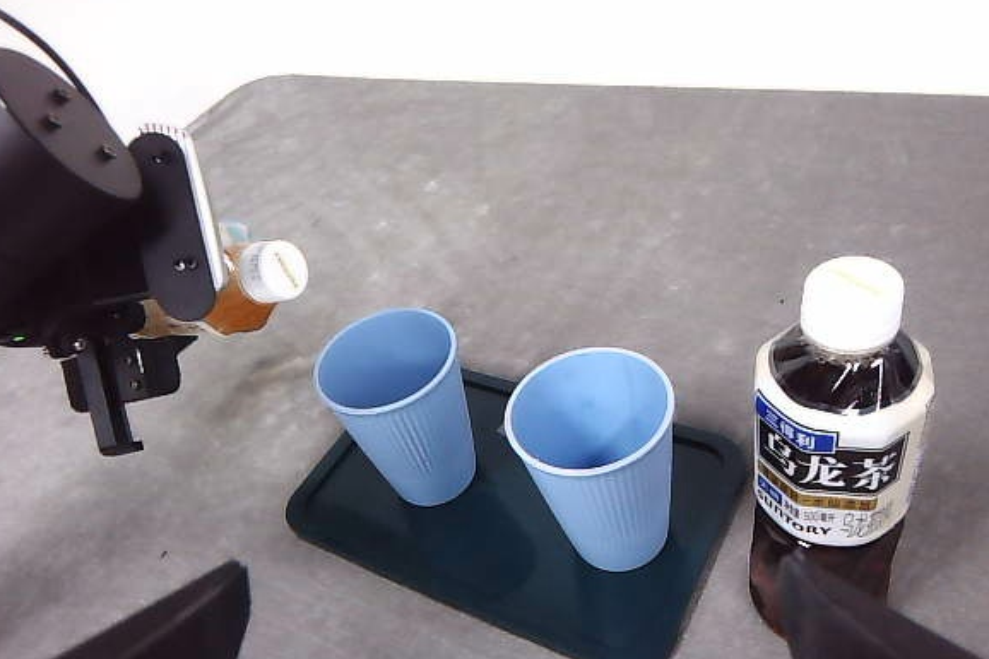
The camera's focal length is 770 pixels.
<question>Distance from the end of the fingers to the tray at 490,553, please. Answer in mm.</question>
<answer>It measures 334 mm.</answer>
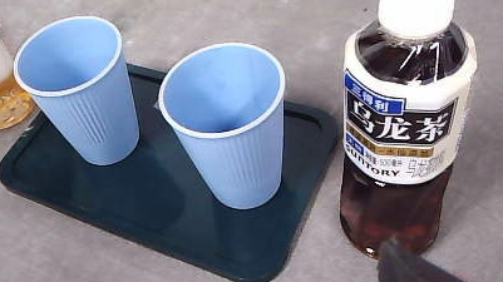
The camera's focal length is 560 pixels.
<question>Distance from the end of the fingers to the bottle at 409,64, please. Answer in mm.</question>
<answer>It measures 178 mm.</answer>
